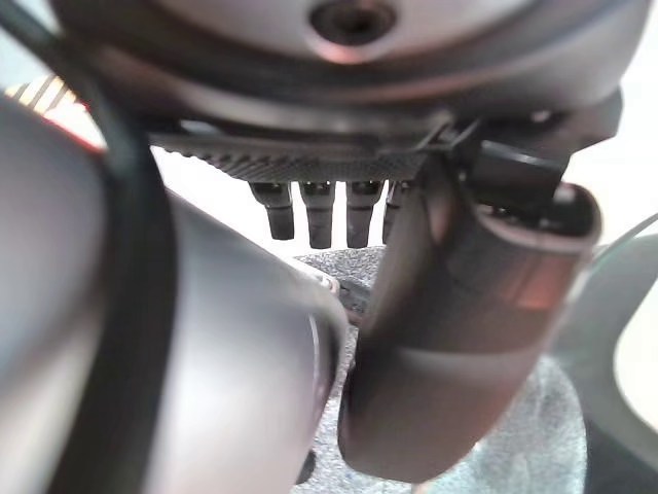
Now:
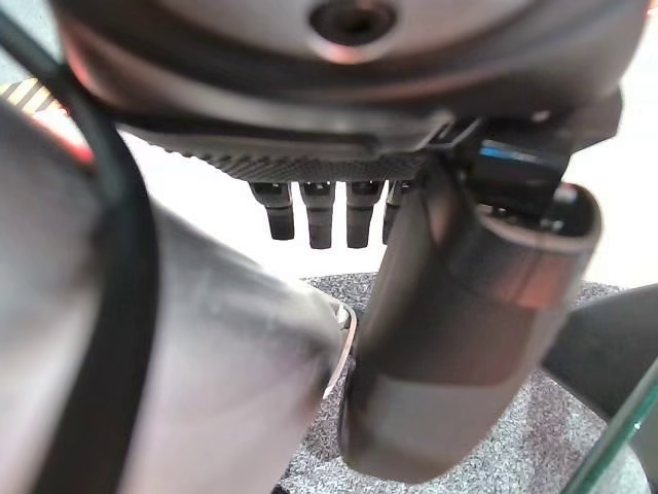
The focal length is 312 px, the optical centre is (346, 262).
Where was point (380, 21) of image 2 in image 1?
on the gripper
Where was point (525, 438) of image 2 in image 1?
hidden
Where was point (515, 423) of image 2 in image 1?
hidden
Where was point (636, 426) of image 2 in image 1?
hidden
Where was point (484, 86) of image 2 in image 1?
on the gripper
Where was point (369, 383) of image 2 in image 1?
on the gripper
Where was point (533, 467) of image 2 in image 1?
hidden
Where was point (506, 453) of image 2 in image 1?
hidden
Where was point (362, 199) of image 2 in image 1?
on the gripper
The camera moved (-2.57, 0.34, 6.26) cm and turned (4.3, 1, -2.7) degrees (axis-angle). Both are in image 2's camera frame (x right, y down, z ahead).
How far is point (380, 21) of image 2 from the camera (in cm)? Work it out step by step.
Same point in image 1: it moves with the camera, so can't triangulate
Estimated depth ≈ 4.3 cm
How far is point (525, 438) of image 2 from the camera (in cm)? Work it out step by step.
Same point in image 1: hidden, so can't triangulate
Estimated depth ≈ 47.2 cm
